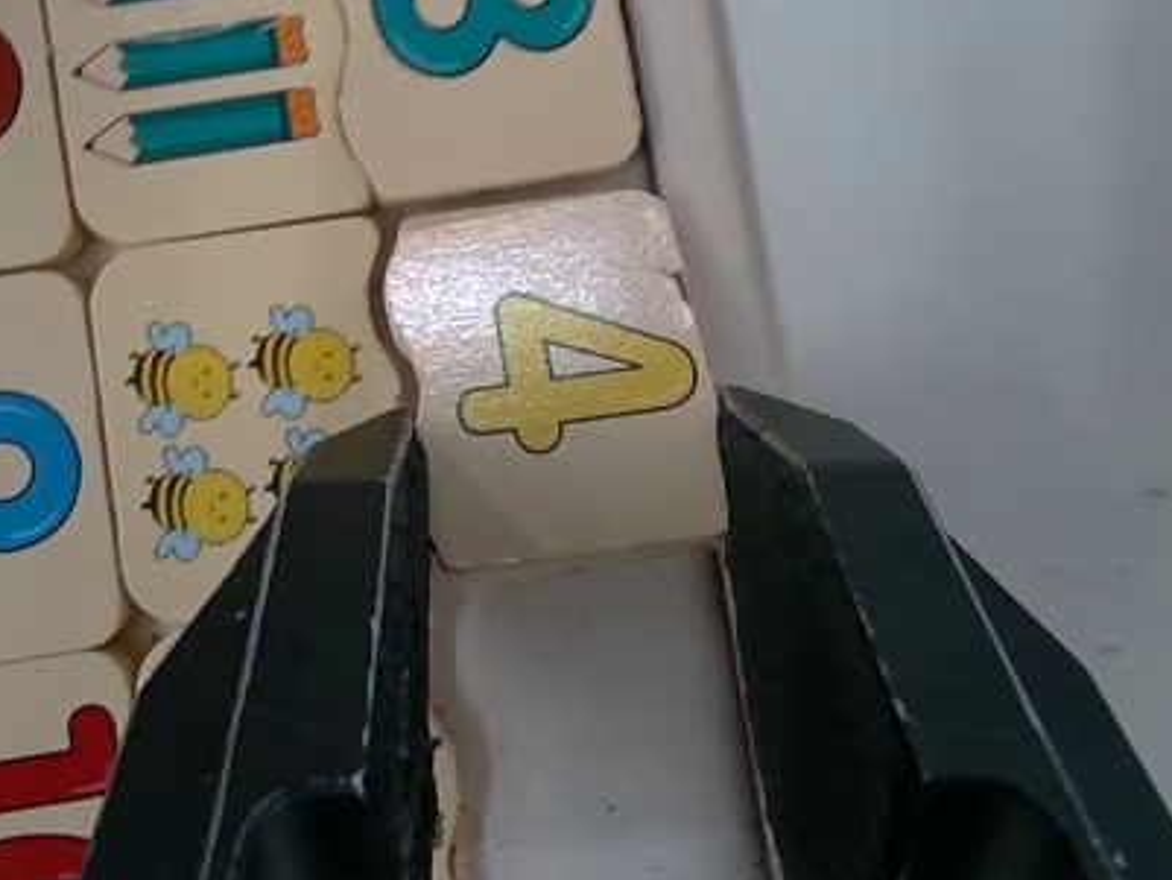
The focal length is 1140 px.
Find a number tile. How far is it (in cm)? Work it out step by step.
Pixel: (545, 325)
Edges: (533, 206), (576, 554)
Apparent size = sqrt((576 - 533)^2 + (554 - 206)^2) = 351 px
True size ≈ 3.1 cm
Distance from the camera = focal length * true size / apparent size = 1140 * 3.1 / 351 = 10.1 cm
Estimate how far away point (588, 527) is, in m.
0.095
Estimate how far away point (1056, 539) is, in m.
0.112
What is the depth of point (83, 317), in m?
0.106
